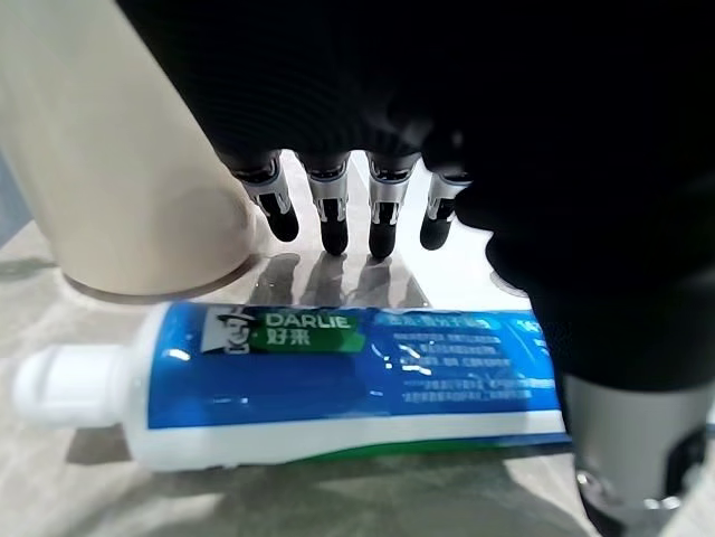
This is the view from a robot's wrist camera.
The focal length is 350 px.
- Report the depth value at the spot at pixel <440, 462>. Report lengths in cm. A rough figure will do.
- 12 cm
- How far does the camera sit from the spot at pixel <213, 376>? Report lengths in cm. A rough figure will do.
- 10 cm
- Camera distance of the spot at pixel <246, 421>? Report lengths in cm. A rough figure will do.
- 9 cm
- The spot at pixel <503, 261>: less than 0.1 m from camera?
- yes
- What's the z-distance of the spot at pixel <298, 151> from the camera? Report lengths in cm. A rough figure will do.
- 8 cm
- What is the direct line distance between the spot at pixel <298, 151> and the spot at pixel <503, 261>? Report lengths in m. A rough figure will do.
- 0.05 m
